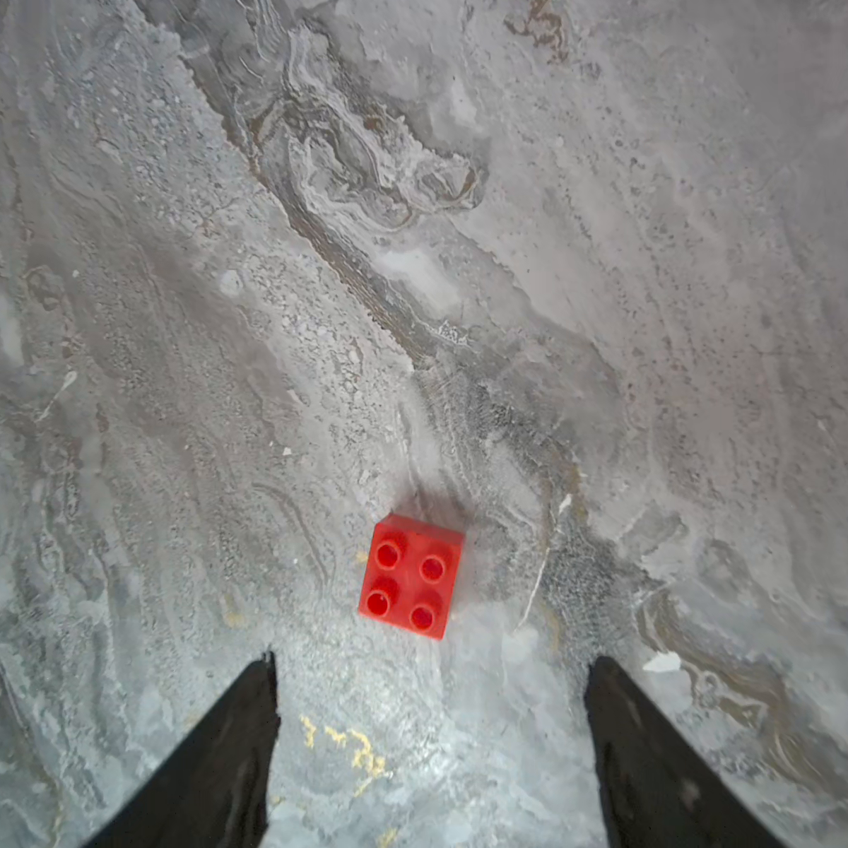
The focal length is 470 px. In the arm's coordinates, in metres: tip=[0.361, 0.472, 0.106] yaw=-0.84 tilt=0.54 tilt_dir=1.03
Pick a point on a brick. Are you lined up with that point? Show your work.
Brick: pixel (411, 576)
Where the gripper would land: (476, 573)
Gap right in the picture ≈ -0.021 m
Gap up in the picture ≈ 0.004 m
Picture right, in the arm's axes = (cos(yaw), sin(yaw)) = (cos(-0.84), sin(-0.84)) = (0.667, -0.745)
Picture up, in the arm's axes = (-sin(yaw), cos(yaw)) = (0.745, 0.667)
Move = gap right × picture right + gap up × picture up = -0.021 × (0.667, -0.745) + 0.004 × (0.745, 0.667) = (-0.011, 0.018) m
Target = tip + move = (0.361, 0.472) + (-0.011, 0.018) = (0.350, 0.490) m
Length of the move = √((-0.011)² + 0.018²) = 0.021 m
Lined up (within 0.02 m)? 0.021 ≥ 0.02, so no
